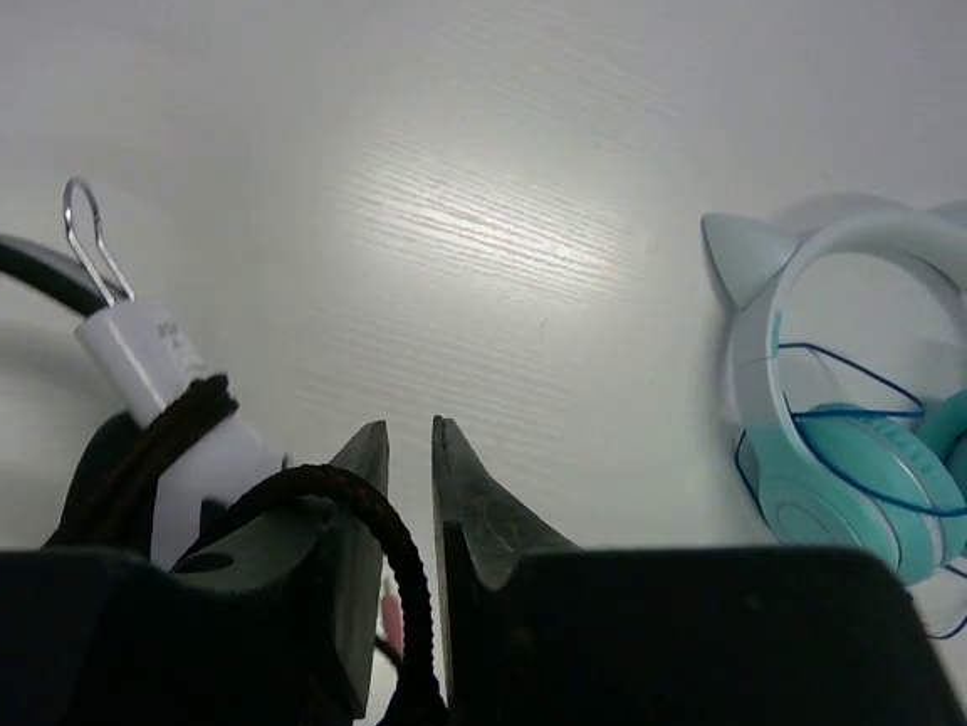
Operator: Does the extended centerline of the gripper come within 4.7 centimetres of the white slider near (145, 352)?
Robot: No.
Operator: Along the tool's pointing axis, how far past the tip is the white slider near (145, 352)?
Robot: I'd say 3.1 centimetres.
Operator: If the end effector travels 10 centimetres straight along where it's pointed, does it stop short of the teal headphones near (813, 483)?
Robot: No.
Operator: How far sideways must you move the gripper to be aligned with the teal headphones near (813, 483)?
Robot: Close to 17.7 centimetres right.
